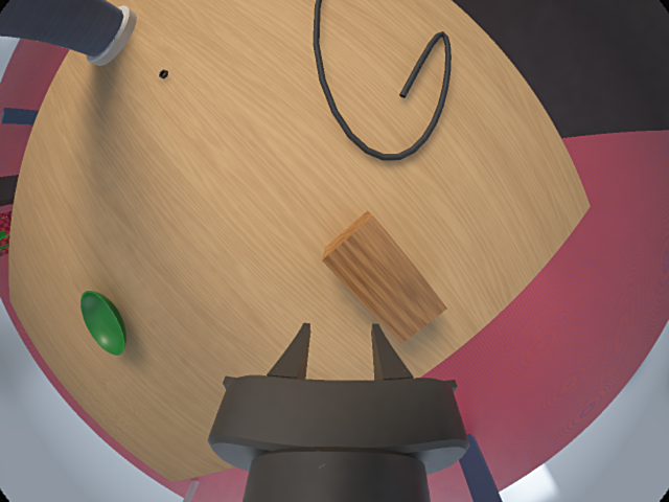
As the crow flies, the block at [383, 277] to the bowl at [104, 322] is 40 centimeters.
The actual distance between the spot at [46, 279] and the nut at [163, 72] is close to 44 centimeters.
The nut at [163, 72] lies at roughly 18 centimeters from the camera.
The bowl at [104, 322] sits 26 centimeters from the camera.
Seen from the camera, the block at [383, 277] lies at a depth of 19 centimeters.
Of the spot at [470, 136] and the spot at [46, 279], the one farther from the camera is the spot at [46, 279].
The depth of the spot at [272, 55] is 18 centimeters.
